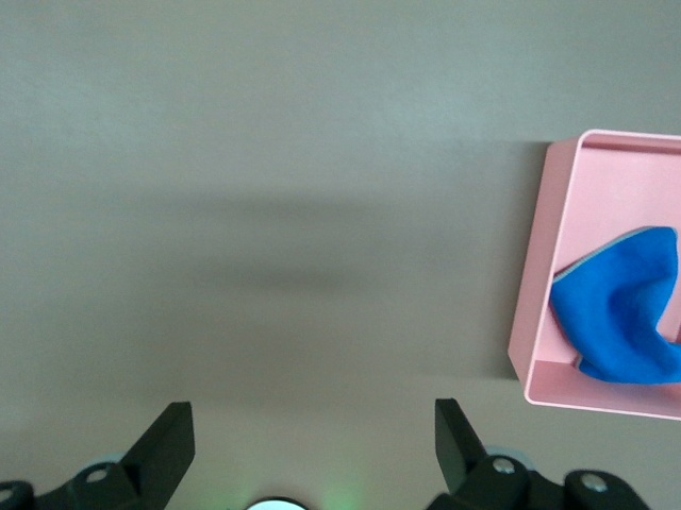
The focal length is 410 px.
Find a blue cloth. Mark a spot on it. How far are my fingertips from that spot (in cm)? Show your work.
Where the fingertips would meet: at (315, 406), depth ≈ 16.4 cm
Blue cloth: at (611, 296), depth ≈ 54.0 cm
Ahead = object depth − fingertip depth = 54.0 − 16.4 = 37.6 cm
Right of the fingertips ≈ 36.6 cm
Down from the fingertips ≈ -0.6 cm
Distance = √(ahead² + right² + down²) = √(37.6² + 36.6² + (-0.6)²) = 52.5 cm
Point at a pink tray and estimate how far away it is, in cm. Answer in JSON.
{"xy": [611, 183], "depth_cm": 52.2}
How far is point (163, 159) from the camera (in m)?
0.559
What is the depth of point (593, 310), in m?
0.537
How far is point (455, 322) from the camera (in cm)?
58.6
